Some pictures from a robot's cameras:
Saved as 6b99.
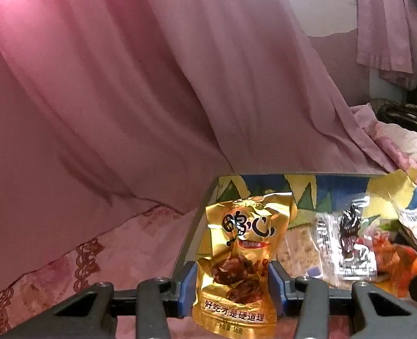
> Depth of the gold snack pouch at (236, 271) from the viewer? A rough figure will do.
Close to 0.15m.
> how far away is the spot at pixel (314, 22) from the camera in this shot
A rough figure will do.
Approximately 0.60m.
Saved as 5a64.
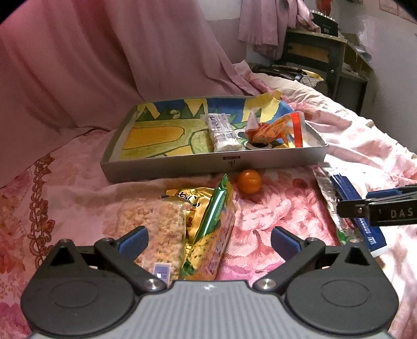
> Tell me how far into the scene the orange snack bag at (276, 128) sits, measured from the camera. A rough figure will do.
Its depth is about 0.31m.
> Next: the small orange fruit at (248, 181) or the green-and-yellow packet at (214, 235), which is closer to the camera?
That would be the green-and-yellow packet.
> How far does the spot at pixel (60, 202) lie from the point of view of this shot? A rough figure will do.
I'd say 0.22m.
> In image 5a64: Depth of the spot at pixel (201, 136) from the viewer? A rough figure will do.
About 0.36m from the camera.
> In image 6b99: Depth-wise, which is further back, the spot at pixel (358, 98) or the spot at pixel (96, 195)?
The spot at pixel (358, 98) is the more distant one.
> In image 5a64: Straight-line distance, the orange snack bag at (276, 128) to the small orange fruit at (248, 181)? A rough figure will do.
Just about 0.12m.
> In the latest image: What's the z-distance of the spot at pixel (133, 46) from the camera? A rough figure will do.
Close to 0.40m.
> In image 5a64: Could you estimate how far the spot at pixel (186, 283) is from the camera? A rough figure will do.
Roughly 0.06m from the viewpoint.
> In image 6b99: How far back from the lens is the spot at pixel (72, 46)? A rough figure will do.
Somewhere near 0.39m.
